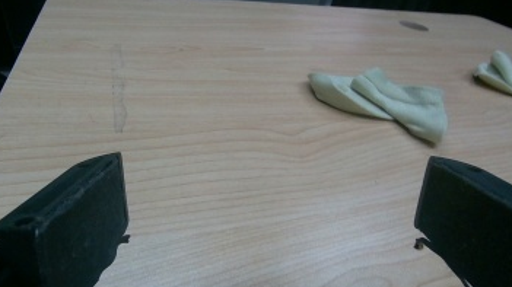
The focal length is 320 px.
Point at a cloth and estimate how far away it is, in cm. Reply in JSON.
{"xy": [368, 95], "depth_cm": 28.5}
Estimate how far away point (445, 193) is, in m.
0.081
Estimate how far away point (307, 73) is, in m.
0.326
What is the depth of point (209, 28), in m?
0.395
